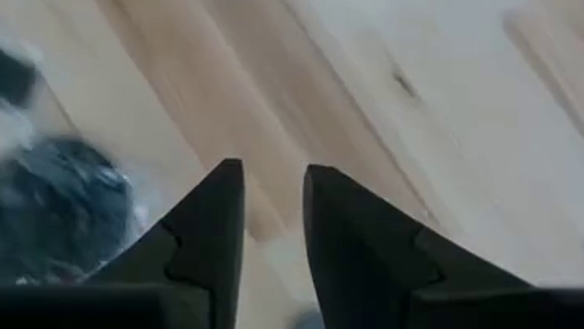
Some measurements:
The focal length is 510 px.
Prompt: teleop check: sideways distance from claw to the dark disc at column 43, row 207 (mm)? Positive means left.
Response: +102

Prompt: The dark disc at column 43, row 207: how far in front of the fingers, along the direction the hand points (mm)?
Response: 123

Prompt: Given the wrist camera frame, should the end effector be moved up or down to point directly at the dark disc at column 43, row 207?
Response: down

